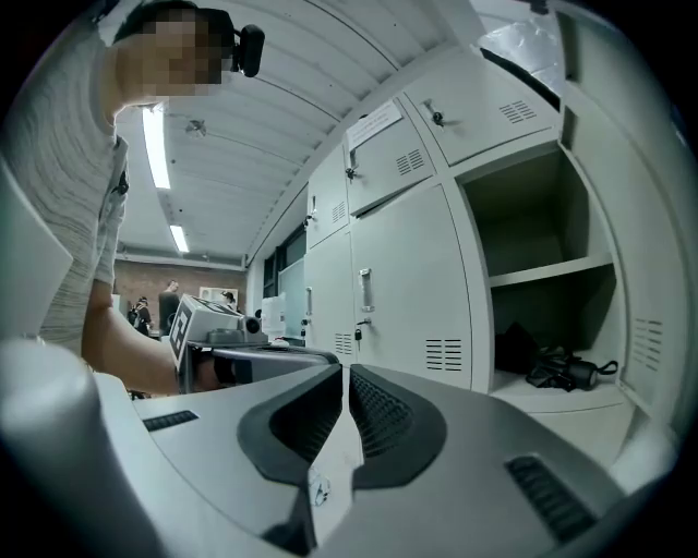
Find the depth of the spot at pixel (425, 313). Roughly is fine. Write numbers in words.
Twelve inches

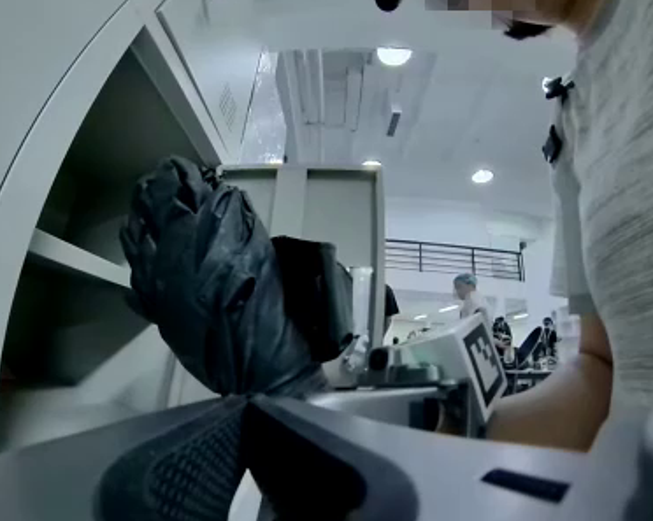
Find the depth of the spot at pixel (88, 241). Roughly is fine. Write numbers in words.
Fourteen inches

